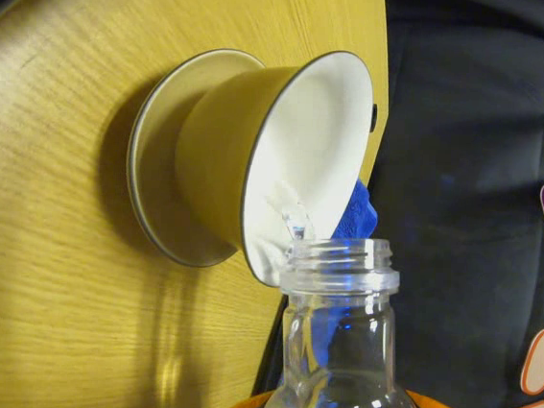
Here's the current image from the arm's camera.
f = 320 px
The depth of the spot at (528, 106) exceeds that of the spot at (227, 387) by 20 centimetres.
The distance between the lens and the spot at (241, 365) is 24 centimetres.
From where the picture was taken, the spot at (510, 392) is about 28 centimetres away.
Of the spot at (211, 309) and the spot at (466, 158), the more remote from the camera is the spot at (466, 158).
